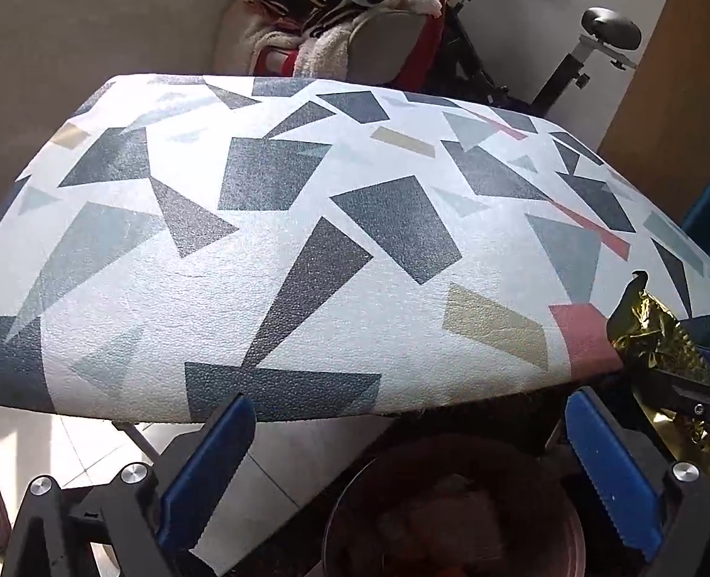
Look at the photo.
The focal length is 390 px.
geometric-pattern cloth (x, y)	(x=309, y=241)
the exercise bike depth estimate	74.3 cm
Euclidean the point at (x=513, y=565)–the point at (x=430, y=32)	124.5 cm
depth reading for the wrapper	15.5 cm
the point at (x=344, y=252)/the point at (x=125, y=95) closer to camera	the point at (x=344, y=252)
